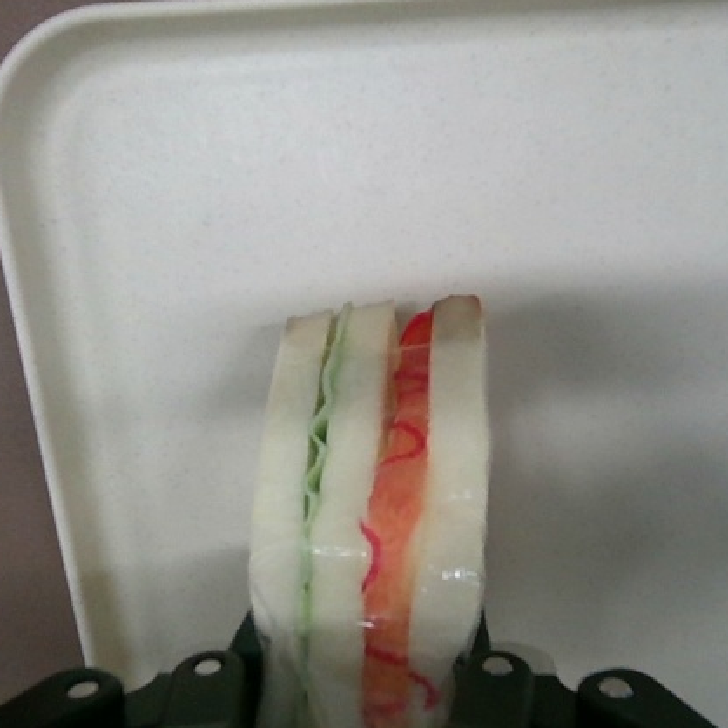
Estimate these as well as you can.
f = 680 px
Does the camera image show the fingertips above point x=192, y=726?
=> Yes.
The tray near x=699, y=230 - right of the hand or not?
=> Yes.
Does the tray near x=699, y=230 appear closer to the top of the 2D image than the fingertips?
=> Yes.
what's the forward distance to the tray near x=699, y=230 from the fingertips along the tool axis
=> Roughly 0.027m.
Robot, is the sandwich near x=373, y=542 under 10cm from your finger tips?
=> Yes.
